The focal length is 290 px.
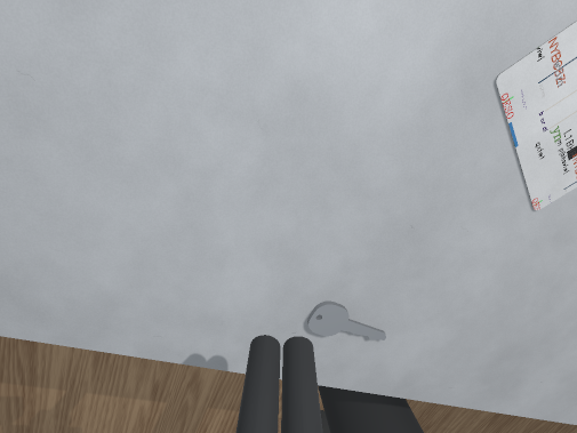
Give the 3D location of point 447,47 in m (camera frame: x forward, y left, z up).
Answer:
(0.132, -0.070, 0.075)

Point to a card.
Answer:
(565,109)

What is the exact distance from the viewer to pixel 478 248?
0.18 m

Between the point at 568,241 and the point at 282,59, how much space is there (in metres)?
0.21

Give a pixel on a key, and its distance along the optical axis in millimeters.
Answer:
(338, 322), 181 millimeters

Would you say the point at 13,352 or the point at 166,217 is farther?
the point at 13,352

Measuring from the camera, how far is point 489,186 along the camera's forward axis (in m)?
0.16

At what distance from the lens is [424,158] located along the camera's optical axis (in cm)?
15.1

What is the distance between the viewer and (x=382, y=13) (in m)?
0.12

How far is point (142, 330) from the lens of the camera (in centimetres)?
16.4

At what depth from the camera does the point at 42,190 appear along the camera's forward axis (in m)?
0.13

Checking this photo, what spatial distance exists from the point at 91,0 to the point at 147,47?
0.02 metres

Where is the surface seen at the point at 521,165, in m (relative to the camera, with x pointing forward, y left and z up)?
(0.161, -0.125, 0.027)

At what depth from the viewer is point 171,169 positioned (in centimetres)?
13.3

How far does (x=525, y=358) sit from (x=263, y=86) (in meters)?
0.28

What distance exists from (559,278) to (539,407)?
0.14 meters

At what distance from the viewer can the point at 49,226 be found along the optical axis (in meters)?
0.13
